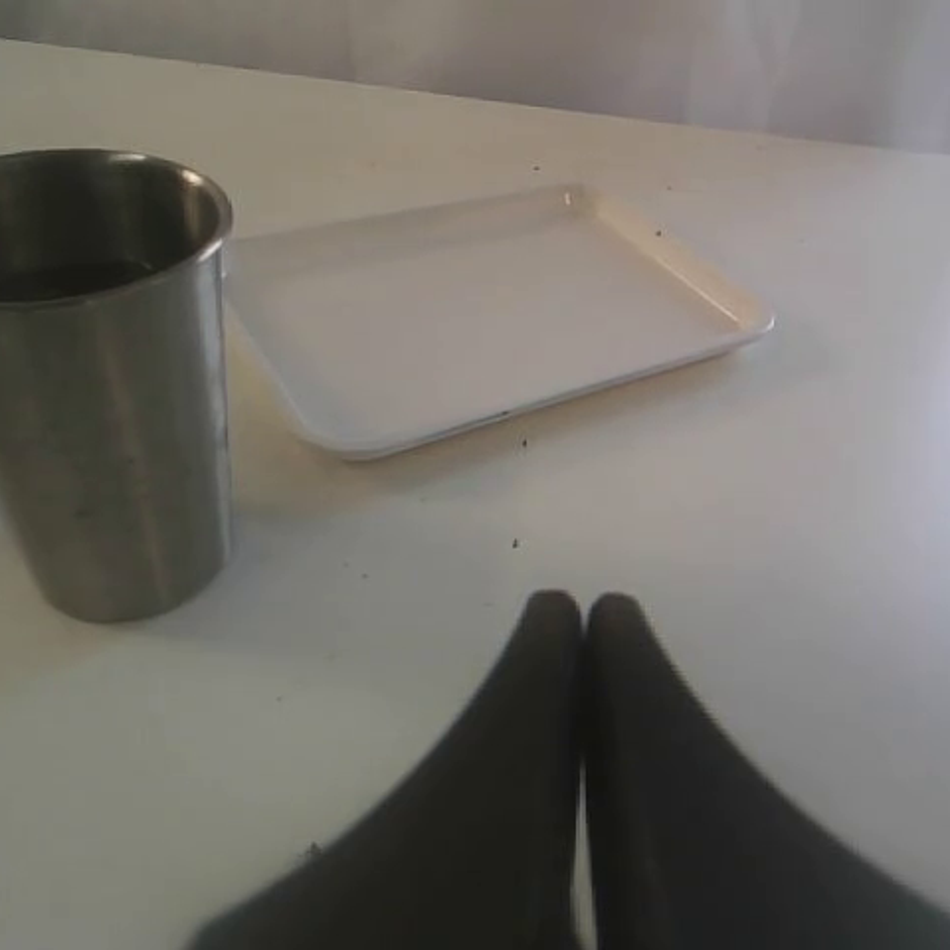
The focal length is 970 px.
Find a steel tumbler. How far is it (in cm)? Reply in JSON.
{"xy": [92, 379], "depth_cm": 24.3}
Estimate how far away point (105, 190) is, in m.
0.293
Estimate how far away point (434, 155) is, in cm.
63.3
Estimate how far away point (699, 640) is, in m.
0.321
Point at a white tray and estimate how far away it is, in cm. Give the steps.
Pixel: (487, 309)
Edge pixels: (261, 356), (718, 274)
Size in the image = sqrt((718 - 261)^2 + (356 - 274)^2) = 464 px
True size ≈ 23.3 cm
Distance from the camera = focal length * true size / size in the image = 970 * 23.3 / 464 = 48.7 cm
